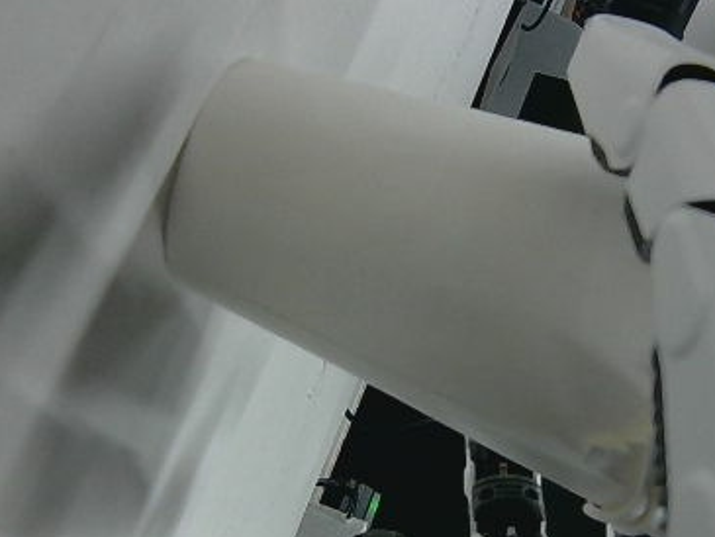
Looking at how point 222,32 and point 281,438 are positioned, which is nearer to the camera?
point 222,32

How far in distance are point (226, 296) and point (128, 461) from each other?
53mm

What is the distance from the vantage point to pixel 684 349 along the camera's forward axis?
0.295ft

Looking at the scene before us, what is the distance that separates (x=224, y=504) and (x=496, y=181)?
0.20 m

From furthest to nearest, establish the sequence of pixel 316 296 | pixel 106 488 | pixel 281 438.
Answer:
pixel 281 438 > pixel 106 488 > pixel 316 296

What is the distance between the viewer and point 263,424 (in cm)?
33.8

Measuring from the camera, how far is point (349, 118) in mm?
177

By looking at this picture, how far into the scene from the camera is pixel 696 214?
0.10 metres

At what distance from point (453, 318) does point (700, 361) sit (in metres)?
0.07

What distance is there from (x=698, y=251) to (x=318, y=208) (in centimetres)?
8.9

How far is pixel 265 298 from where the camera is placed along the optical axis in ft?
0.59

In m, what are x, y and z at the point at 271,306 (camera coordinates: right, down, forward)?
(-0.017, 0.008, 0.181)

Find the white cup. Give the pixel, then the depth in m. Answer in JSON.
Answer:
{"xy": [390, 310], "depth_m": 0.167}

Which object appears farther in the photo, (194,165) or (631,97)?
(194,165)

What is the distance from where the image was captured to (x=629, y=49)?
0.12 meters

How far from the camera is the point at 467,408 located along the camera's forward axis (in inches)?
6.50

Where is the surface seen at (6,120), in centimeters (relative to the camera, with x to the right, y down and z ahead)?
(-4.7, -2.0, 12.8)

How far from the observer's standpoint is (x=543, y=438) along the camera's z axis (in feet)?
0.47
